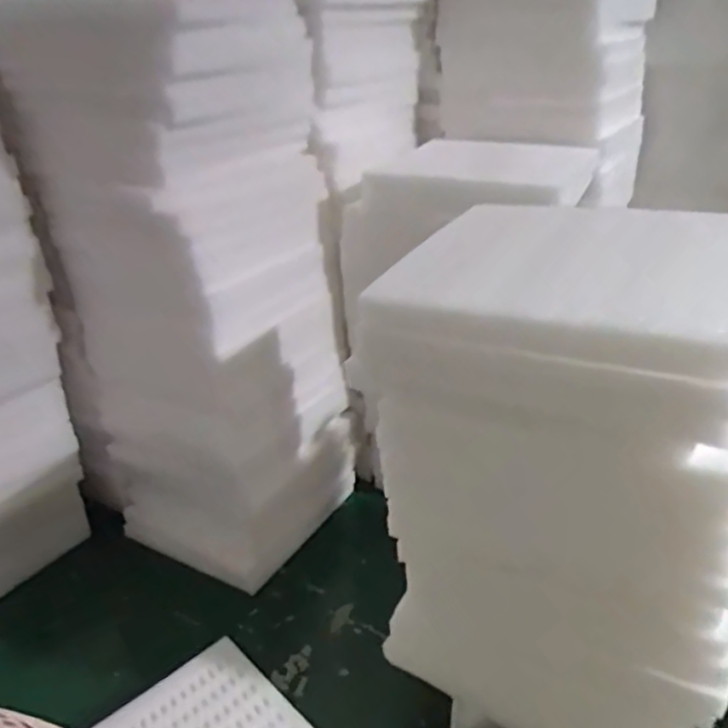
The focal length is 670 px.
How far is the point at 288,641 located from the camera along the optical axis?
1.12 metres

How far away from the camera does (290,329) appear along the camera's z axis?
1182 millimetres

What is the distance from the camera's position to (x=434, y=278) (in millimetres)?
672

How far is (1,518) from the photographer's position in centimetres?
110.3

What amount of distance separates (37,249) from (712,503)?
1.03 m

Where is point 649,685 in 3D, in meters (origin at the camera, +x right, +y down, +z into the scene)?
(0.285, 0.321, 0.662)

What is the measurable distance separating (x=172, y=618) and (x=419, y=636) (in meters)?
0.51

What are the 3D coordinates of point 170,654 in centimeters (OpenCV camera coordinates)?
(-32.4, 48.7, 112.3)

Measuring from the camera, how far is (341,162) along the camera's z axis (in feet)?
3.88

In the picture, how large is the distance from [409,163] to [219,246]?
0.43m

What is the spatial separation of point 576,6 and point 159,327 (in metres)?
0.96

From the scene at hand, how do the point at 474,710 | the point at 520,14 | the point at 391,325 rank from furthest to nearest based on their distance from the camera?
the point at 520,14, the point at 474,710, the point at 391,325

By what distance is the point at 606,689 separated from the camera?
69.3 centimetres

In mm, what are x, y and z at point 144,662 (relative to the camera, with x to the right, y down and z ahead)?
(-365, 496, 1112)

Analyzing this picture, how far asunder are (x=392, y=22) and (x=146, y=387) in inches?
32.42

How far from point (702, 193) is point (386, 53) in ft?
2.73

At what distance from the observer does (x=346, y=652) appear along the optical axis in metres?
1.07

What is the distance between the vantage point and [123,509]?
128.9 cm

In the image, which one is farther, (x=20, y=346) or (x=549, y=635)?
(x=20, y=346)

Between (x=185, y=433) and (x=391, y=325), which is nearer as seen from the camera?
(x=391, y=325)

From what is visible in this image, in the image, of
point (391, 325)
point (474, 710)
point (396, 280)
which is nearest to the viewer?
point (391, 325)

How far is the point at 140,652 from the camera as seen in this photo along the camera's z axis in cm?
112.2

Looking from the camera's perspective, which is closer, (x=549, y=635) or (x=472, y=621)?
(x=549, y=635)
